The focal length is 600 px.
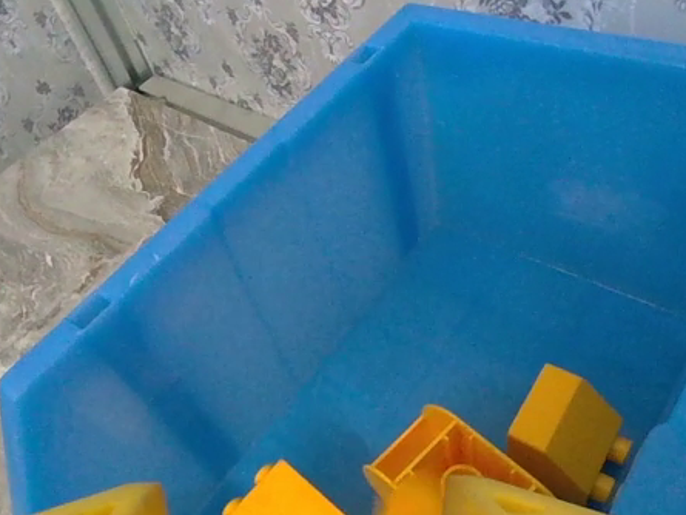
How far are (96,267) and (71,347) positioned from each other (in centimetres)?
19.8

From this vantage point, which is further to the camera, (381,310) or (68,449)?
(381,310)

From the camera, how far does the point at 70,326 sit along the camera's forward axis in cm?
16.6

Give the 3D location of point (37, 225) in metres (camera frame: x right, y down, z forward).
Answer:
(-0.202, -0.021, 0.386)

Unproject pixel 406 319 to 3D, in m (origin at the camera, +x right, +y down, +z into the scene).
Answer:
(0.029, 0.029, 0.278)

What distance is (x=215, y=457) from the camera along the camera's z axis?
0.24m

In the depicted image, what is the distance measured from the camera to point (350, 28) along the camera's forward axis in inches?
12.74

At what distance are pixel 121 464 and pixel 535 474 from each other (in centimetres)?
14.1

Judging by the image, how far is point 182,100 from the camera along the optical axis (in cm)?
47.4

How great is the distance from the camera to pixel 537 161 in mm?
245

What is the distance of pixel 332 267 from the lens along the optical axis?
0.25m

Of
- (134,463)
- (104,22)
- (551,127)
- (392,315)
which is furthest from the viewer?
(104,22)

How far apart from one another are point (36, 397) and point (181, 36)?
0.36 metres

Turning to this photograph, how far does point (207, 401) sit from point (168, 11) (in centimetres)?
33.0

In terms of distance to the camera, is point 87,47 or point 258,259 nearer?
point 258,259

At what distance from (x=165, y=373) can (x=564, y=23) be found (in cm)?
20.1

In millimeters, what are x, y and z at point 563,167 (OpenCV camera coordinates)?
(84, -34, 239)

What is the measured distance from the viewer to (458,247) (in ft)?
0.98

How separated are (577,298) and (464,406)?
0.07m

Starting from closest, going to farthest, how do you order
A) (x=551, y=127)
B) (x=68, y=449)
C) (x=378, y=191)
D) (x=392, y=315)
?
(x=68, y=449)
(x=551, y=127)
(x=378, y=191)
(x=392, y=315)

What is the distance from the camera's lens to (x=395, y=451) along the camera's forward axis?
20.1cm

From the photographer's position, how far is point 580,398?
208mm

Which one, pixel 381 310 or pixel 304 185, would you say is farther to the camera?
pixel 381 310
